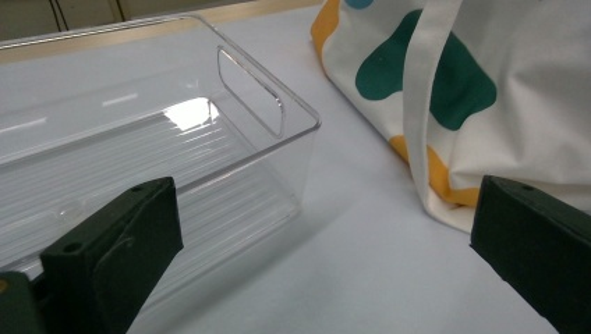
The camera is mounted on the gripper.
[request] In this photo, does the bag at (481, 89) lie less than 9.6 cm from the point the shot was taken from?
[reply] no
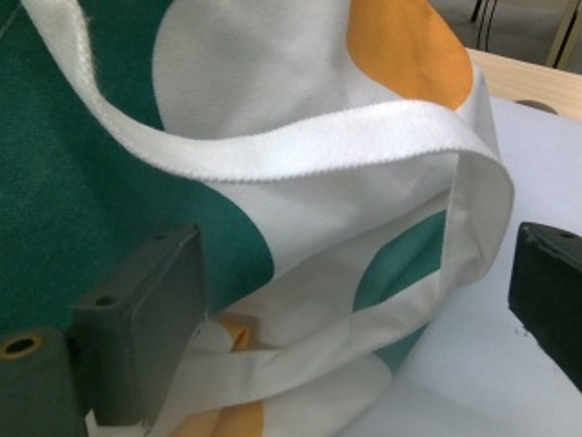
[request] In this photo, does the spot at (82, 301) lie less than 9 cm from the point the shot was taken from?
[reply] yes
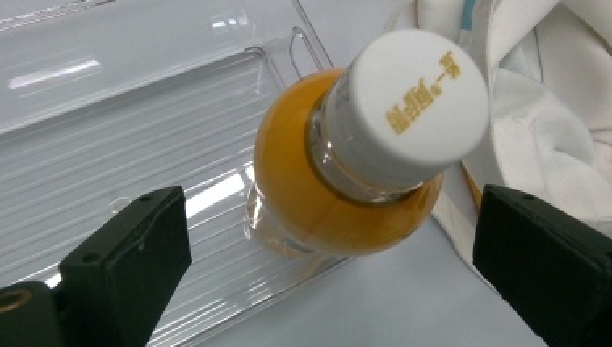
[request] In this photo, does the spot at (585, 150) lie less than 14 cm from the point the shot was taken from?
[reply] no
